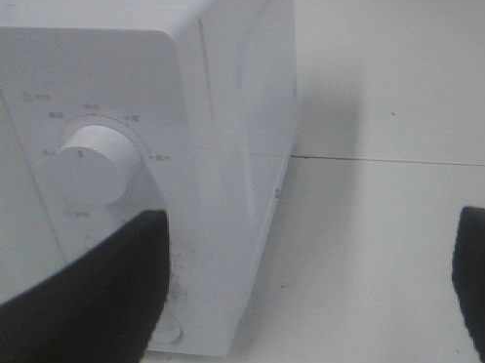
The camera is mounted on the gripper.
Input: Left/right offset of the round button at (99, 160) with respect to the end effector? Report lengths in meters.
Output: 0.098 meters to the left.
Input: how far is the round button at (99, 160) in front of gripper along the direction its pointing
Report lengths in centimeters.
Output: 11.0 centimeters.
